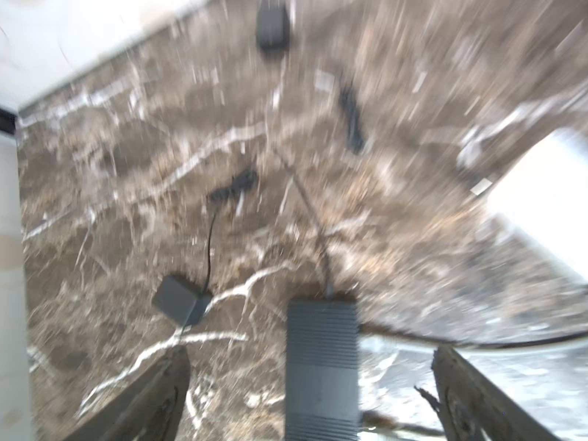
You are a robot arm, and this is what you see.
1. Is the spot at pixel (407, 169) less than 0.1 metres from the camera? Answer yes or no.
no
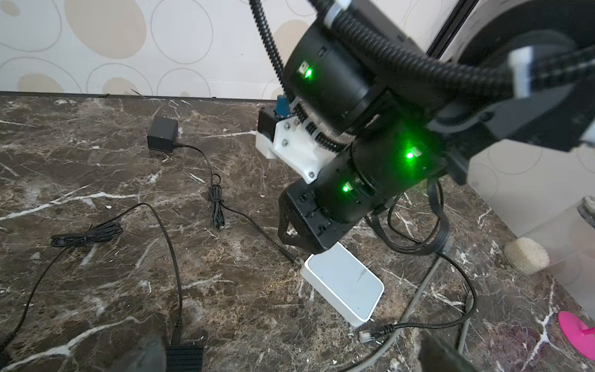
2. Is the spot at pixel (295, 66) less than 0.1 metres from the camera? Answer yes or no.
no
